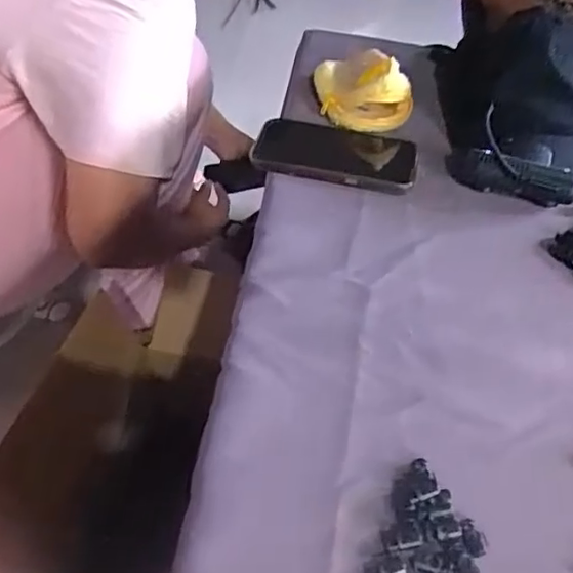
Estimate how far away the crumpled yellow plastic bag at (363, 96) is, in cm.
62.6
